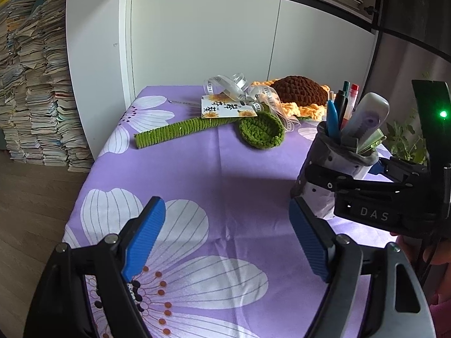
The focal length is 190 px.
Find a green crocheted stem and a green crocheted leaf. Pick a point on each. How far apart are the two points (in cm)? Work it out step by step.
Green crocheted stem: pixel (178, 130), depth: about 29.4 cm
Green crocheted leaf: pixel (262, 129), depth: about 32.0 cm
Offset across the image: about 13.4 cm
Depth offset = 32.0 - 29.4 = 2.6 cm
Distance = sqrt(offset across the image^2 + depth offset^2) = sqrt(13.4^2 + 2.6^2) = 13.6 cm
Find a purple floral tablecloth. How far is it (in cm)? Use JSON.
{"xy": [216, 176], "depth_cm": 24.4}
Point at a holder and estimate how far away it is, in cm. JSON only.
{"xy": [333, 163], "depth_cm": 15.9}
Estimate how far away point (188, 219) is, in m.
0.189
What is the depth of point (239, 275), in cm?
14.7
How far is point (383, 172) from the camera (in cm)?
16.7
